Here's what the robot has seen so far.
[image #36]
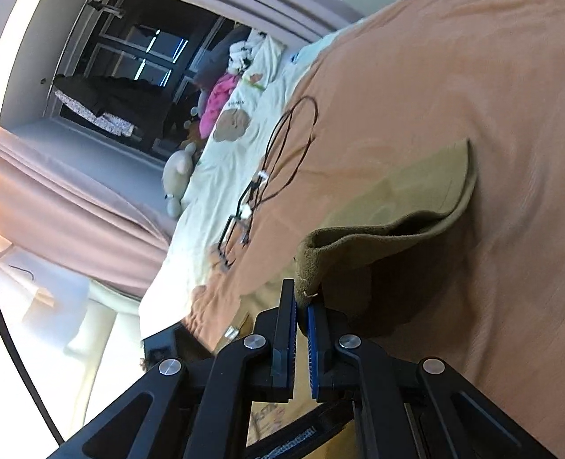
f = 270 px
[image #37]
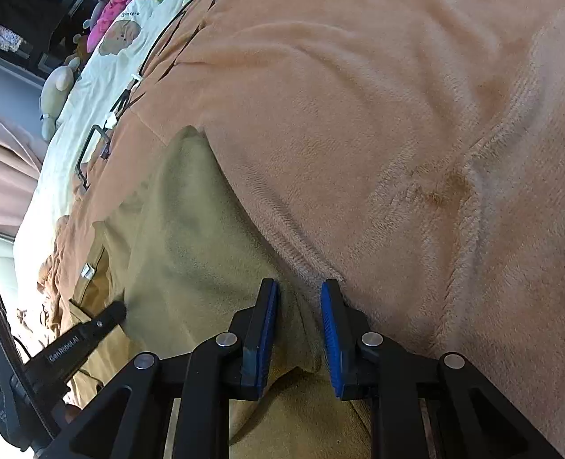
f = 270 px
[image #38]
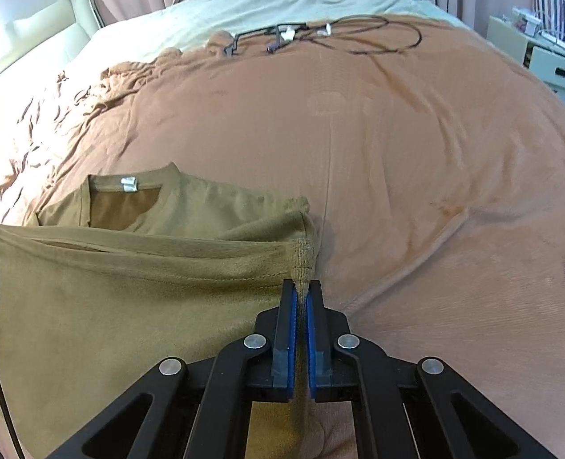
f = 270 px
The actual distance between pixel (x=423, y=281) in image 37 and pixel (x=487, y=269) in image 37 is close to 0.1 ft.
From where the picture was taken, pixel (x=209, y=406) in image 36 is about 0.2 ft away.
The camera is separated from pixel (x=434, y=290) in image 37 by 0.3 ft.
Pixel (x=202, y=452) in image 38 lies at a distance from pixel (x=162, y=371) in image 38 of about 0.1 ft.
